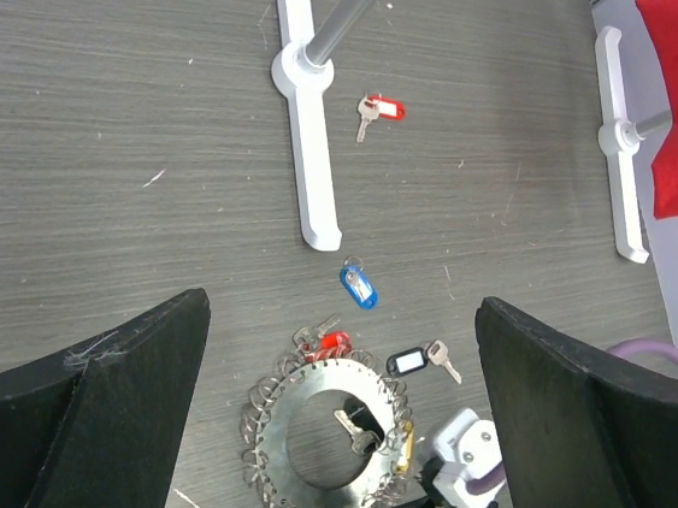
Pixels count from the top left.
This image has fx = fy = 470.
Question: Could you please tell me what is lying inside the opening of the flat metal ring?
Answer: A key with a black tag is lying inside the opening of the metal ring.

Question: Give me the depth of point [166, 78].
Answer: around 43 cm

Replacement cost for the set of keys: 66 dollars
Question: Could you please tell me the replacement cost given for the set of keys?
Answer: 66 dollars

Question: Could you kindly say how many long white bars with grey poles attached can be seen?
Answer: There are two long white bars with grey poles attached.

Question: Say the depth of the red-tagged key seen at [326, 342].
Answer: around 44 cm

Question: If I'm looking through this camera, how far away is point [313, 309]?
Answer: around 44 cm

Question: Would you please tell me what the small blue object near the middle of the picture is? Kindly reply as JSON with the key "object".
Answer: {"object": "key tag"}

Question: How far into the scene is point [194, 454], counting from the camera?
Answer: around 38 cm

